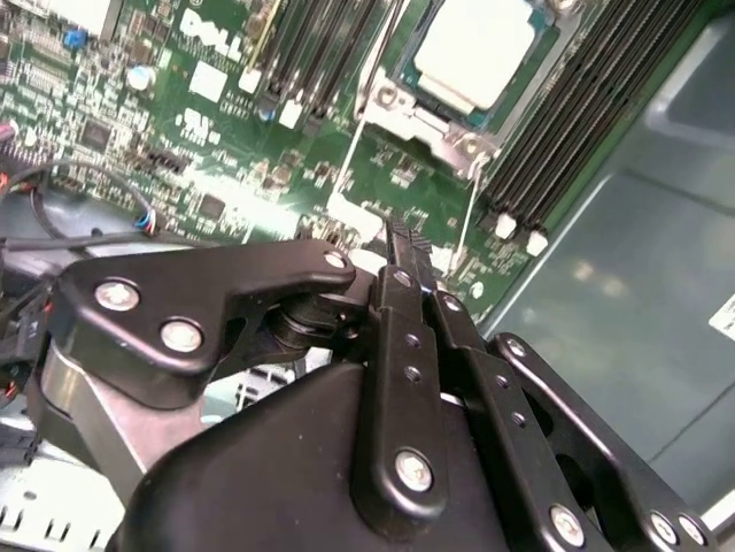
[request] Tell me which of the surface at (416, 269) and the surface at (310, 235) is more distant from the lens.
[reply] In terms of distance to the camera, between the surface at (416, 269) and the surface at (310, 235) the larger belongs to the surface at (310, 235).
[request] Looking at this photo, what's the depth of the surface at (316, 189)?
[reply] The camera depth at the surface at (316, 189) is 22.3 cm.
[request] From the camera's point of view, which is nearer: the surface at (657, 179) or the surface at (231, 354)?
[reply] Between the surface at (231, 354) and the surface at (657, 179), the nearer to the camera turns out to be the surface at (231, 354).
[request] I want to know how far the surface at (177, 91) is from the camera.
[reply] Along the camera's viewing axis, the surface at (177, 91) is 19.9 cm out.
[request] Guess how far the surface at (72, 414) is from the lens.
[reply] The camera sees the surface at (72, 414) at a depth of 7.2 cm.
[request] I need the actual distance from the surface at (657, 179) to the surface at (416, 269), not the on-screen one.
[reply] As the crow flies, the surface at (657, 179) to the surface at (416, 269) is 12.8 cm.
